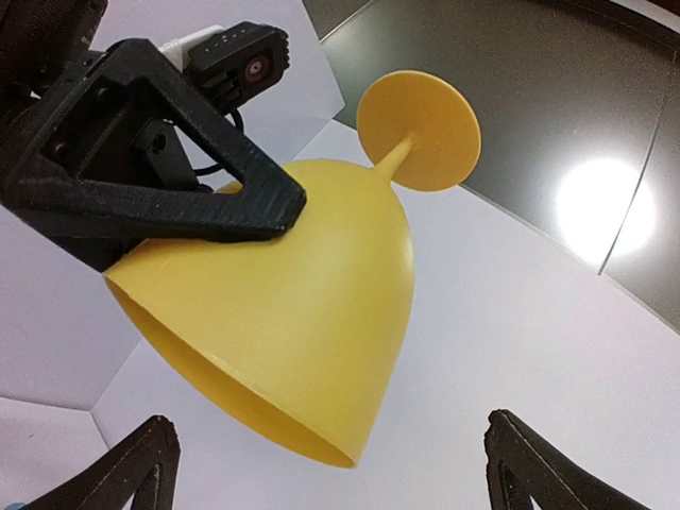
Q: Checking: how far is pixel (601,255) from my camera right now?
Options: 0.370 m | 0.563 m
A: 0.563 m
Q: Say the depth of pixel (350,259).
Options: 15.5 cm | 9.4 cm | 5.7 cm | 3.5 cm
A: 9.4 cm
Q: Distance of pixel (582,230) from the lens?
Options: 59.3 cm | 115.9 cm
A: 59.3 cm
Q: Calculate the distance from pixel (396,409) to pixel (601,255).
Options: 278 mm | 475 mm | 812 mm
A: 475 mm
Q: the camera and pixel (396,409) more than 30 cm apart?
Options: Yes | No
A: Yes
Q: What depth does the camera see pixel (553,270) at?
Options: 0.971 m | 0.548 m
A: 0.548 m
